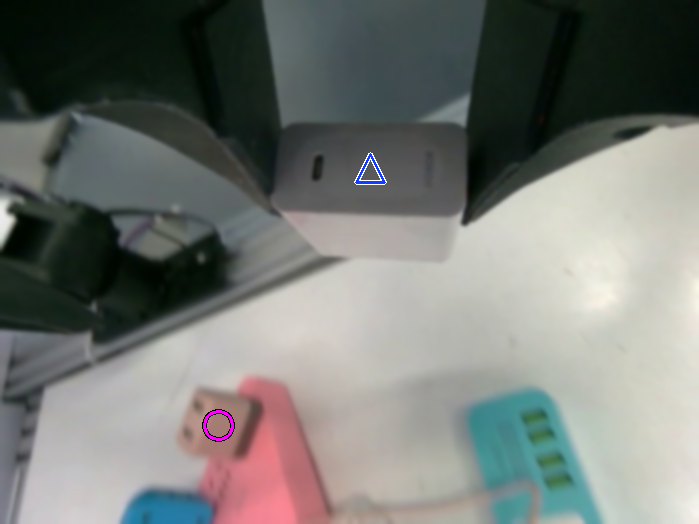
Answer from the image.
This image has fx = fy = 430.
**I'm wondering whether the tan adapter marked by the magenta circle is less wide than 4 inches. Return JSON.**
{"estimate": true}

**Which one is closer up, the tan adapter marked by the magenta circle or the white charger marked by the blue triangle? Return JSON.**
{"estimate": "white charger"}

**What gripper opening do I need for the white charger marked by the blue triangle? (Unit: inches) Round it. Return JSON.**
{"estimate_in": 2}

